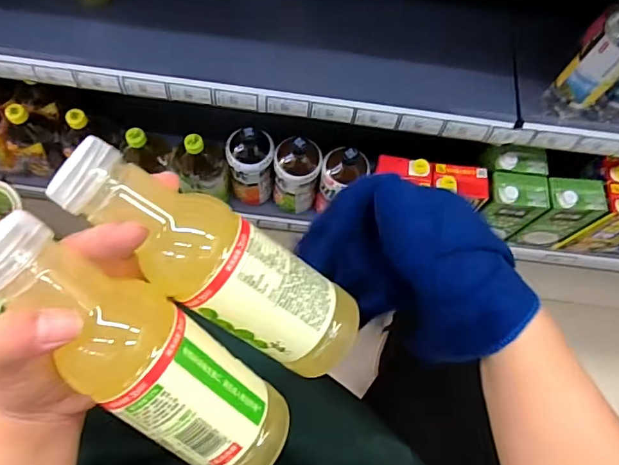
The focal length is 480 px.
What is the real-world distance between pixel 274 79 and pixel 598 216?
0.713 meters

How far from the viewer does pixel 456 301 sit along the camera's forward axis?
32.1 cm

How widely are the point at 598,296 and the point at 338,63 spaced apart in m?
1.257

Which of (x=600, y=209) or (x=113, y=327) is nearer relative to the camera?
(x=113, y=327)

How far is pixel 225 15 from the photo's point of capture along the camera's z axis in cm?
101.4

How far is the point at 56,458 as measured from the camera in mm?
277

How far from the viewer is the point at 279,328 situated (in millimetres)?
290

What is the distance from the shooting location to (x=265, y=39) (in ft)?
3.454

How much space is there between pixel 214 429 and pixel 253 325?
5.9 centimetres

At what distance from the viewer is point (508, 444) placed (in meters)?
0.321

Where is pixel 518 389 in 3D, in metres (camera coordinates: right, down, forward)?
(0.130, 0.098, 0.308)

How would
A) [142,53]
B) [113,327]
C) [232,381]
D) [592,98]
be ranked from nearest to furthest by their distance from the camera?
[113,327] → [232,381] → [592,98] → [142,53]

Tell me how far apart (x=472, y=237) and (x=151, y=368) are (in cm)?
21.3

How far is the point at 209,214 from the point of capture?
277mm

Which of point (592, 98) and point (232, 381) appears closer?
point (232, 381)

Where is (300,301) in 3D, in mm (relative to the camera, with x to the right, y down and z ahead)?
(-6, 41, 289)

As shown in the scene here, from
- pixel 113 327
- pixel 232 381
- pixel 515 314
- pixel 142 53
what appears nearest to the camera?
pixel 113 327

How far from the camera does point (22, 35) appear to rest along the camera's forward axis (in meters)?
0.809

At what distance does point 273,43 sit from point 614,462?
989mm

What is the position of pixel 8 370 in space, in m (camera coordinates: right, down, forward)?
(-0.146, 0.066, 0.230)

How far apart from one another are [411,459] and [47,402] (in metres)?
0.313

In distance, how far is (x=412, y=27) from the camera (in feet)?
3.338
